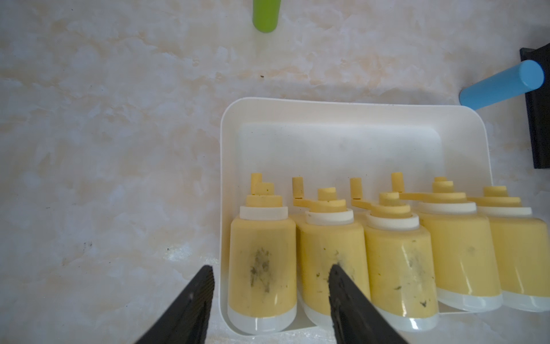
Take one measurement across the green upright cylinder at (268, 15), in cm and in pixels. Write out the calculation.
Actual span: about 2.8 cm
Edge pixels: (253, 15), (278, 16)
Span in the image = sqrt((278 - 253)^2 + (16 - 15)^2) = 25 px
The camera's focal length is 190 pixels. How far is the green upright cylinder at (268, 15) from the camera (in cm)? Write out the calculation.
Distance from the camera = focal length * actual span / span in the image = 190 * 2.8 / 25 = 21.3 cm
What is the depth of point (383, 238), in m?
0.132
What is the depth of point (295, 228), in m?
0.136
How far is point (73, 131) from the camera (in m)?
0.191
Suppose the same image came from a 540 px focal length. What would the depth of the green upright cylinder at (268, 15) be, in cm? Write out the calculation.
Distance from the camera = focal length * actual span / span in the image = 540 * 2.8 / 25 = 60.5 cm
